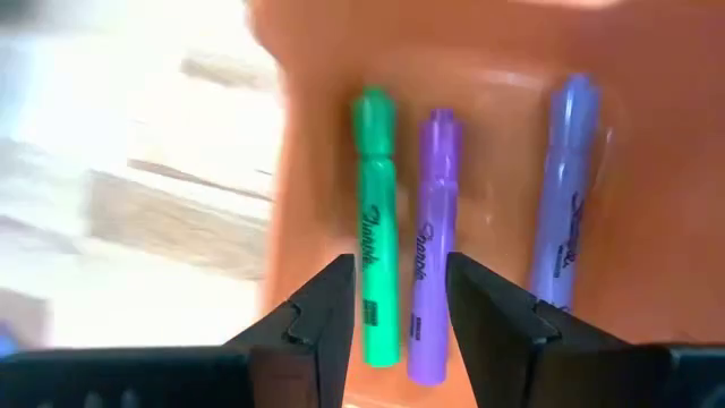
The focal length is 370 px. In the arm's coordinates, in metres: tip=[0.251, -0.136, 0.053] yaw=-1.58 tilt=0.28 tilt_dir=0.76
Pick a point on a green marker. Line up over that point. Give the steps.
Green marker: at (376, 288)
Going straight down, the gripper lands at: (416, 233)
Gap right in the image ~ -0.016 m
Gap up in the image ~ -0.024 m
Image right, in the arm's axes = (cos(yaw), sin(yaw)) = (cos(-1.58), sin(-1.58)) = (-0.009, -1.000)
Image up, in the arm's axes = (-sin(yaw), cos(yaw)) = (1.000, -0.009)
Move = gap right * image right + gap up * image up = -0.016 * (-0.009, -1.000) + (-0.024) * (1.000, -0.009) = (-0.024, 0.016) m
Goal = tip + move = (0.251, -0.136) + (-0.024, 0.016) = (0.227, -0.120) m
Length of the move = sqrt((-0.024)**2 + 0.016**2) = 0.029 m
Lined up to begin with (within 0.02 m)? 0.029 >= 0.02, so no
